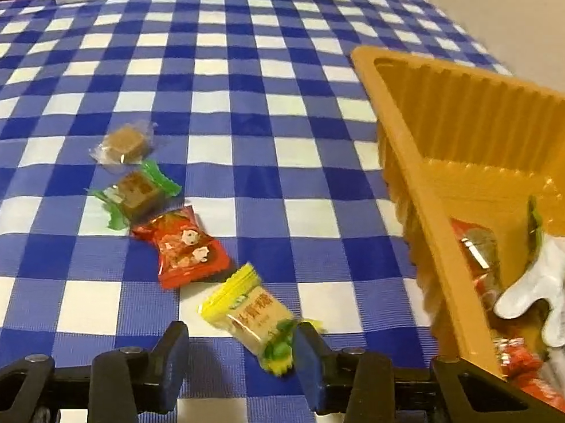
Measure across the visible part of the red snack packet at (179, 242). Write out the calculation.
Actual size: about 3.6 cm
Edges: (163, 213), (200, 279)
Apparent size = sqrt((200 - 163)^2 + (279 - 213)^2) = 76 px
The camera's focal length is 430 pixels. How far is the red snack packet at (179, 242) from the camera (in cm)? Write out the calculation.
Distance from the camera = focal length * actual size / apparent size = 430 * 3.6 / 76 = 20.4 cm
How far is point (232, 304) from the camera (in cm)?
18.3
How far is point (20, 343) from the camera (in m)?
0.170
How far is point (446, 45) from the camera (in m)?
0.431
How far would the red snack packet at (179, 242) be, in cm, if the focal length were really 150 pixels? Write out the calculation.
Distance from the camera = focal length * actual size / apparent size = 150 * 3.6 / 76 = 7.1 cm
